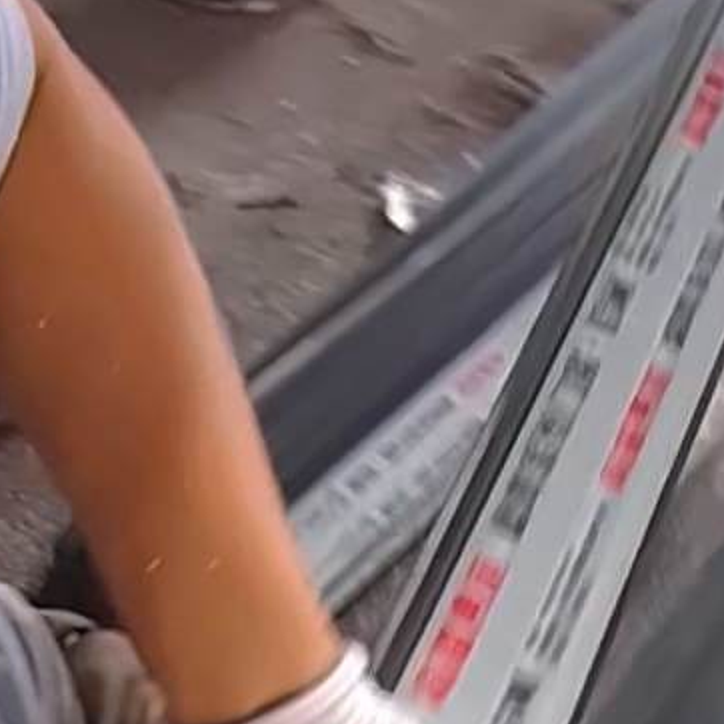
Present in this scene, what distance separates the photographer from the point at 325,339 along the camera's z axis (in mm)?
1158

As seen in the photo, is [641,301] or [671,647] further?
[671,647]

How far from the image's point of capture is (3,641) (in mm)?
487

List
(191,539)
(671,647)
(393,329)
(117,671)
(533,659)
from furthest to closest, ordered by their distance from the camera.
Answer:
(393,329)
(671,647)
(117,671)
(533,659)
(191,539)

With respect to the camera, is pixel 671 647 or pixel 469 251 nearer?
pixel 671 647

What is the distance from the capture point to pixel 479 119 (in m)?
1.47

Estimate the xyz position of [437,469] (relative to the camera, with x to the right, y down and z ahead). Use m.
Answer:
(0.061, 0.088, 0.975)

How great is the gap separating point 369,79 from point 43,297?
3.891ft

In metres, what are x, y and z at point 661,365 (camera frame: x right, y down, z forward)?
(0.124, 0.002, 0.509)

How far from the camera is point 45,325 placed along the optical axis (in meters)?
0.39

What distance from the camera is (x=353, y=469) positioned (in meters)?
0.98

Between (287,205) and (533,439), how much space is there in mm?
894

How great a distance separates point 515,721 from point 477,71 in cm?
118.1

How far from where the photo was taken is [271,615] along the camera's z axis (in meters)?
0.36

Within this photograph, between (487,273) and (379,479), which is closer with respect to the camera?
(379,479)

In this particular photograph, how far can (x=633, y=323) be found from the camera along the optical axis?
515mm

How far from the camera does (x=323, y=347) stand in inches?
45.03

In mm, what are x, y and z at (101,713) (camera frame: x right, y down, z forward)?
(-110, 148, 486)

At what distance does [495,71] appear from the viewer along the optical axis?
149.4 cm

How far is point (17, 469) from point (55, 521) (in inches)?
2.71

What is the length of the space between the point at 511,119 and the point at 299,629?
1.15 meters

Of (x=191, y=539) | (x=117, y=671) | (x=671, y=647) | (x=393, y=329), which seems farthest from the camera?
(x=393, y=329)

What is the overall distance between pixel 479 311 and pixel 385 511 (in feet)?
0.89
